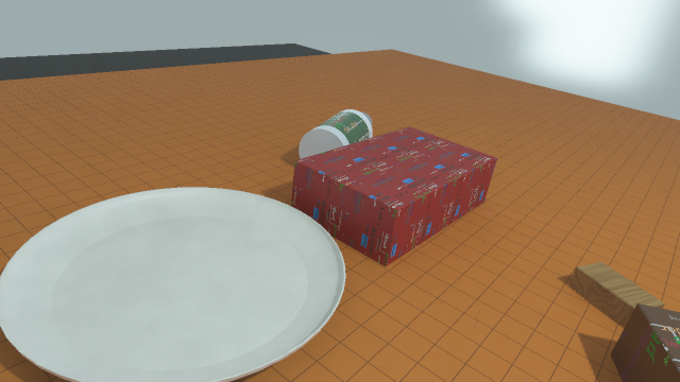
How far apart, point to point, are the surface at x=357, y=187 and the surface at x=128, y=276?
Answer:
18.2 centimeters.
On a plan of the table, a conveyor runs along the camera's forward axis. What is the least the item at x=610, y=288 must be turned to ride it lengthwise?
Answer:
28 deg.
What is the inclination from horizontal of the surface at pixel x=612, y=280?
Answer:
0 deg.
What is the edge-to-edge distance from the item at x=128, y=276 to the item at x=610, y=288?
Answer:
19.3 centimeters.
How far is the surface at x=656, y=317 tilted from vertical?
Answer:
89 deg.
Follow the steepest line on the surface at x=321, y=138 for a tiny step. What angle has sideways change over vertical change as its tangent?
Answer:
0 deg.
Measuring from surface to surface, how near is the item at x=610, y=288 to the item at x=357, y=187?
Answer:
11.6 centimeters.
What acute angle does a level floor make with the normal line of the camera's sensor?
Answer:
26 deg.
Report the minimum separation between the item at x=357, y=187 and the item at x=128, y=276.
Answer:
1.8 centimeters.
